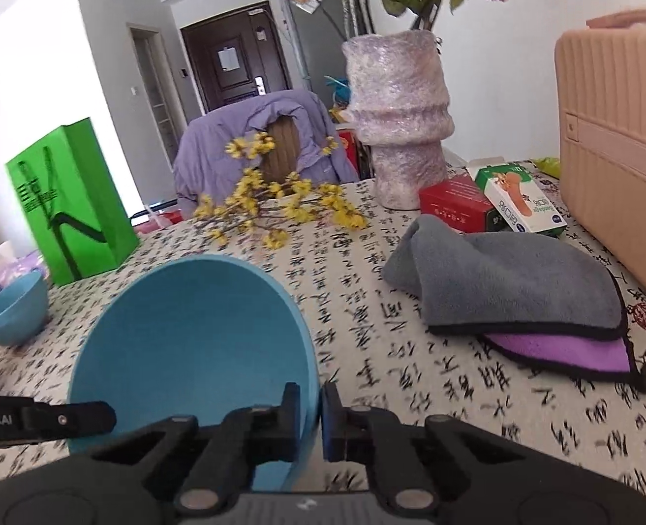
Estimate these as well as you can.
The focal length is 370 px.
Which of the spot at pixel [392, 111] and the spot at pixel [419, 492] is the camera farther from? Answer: The spot at pixel [392, 111]
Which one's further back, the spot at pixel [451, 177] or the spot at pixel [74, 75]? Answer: The spot at pixel [74, 75]
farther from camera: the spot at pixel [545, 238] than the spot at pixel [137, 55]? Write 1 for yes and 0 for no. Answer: 0
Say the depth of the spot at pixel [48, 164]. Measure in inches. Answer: 18 inches
